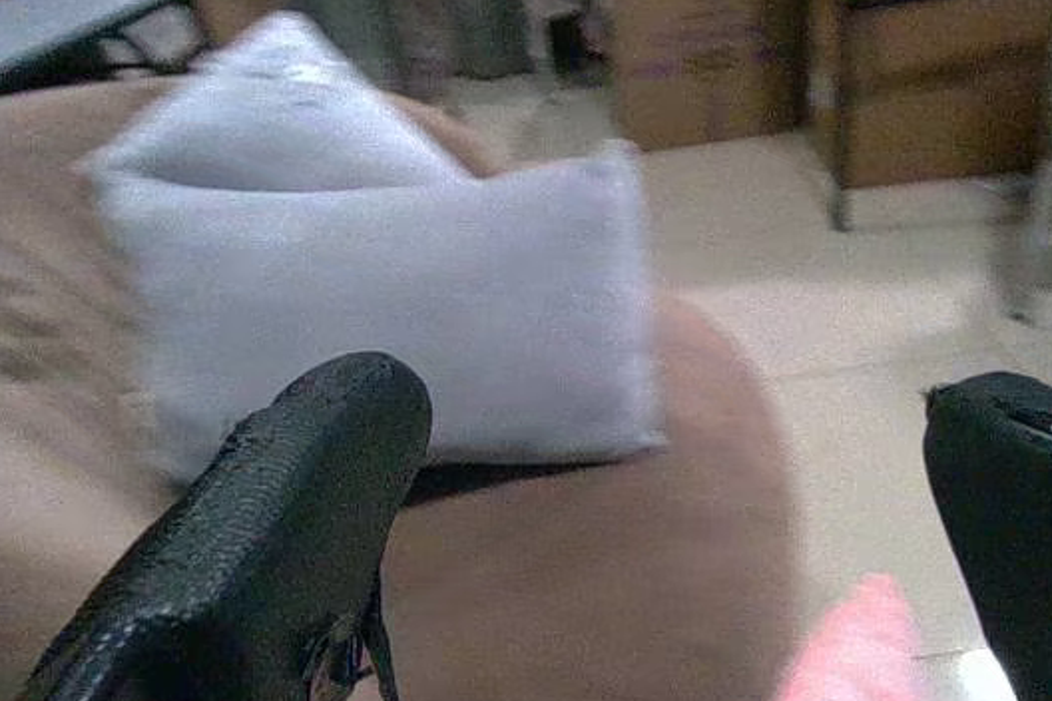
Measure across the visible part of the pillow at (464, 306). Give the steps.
Physical span ~ 37.2 cm
Edges: (146, 321), (648, 298)
Apparent span = sqrt((648 - 146)**2 + (321 - 298)**2) = 503 px
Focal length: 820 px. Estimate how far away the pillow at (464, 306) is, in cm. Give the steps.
Distance = focal length * physical span / apparent span = 820 * 37.2 / 503 = 60.6 cm
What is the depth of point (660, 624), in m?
0.559
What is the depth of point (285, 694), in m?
0.068
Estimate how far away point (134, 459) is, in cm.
60.1
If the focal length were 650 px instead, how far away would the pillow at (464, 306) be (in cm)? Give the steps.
Distance = focal length * physical span / apparent span = 650 * 37.2 / 503 = 48.1 cm
